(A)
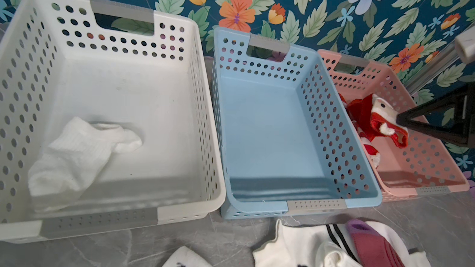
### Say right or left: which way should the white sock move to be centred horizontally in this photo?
right

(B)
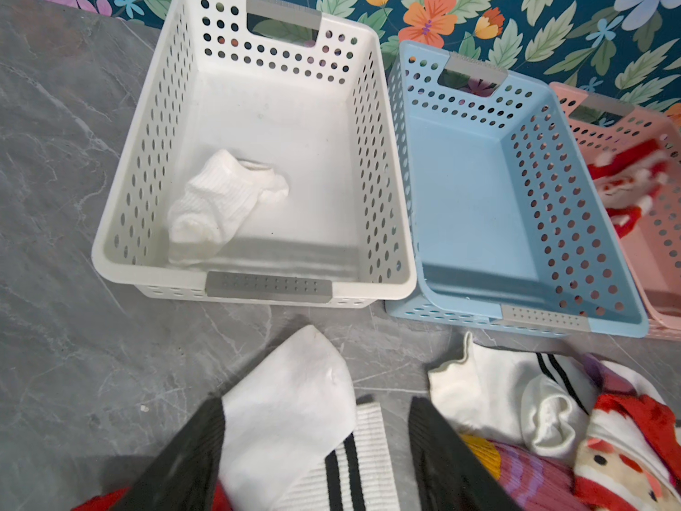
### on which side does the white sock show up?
left

